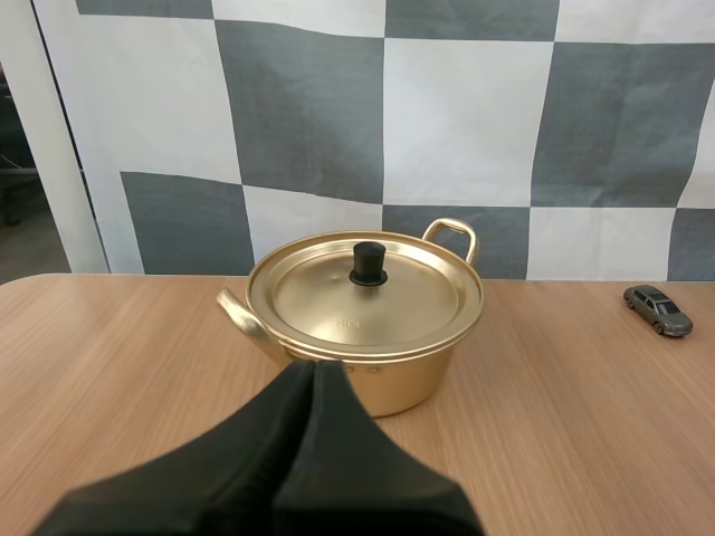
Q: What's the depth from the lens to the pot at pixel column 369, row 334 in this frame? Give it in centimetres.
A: 26.4 centimetres
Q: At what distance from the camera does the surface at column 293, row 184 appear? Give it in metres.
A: 0.458 metres
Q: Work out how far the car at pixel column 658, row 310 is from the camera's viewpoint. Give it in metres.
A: 0.384 metres
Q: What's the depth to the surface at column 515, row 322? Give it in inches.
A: 15.7 inches
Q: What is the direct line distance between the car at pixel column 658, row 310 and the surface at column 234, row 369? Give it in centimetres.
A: 36.9 centimetres
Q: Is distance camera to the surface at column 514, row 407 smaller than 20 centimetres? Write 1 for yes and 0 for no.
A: 0
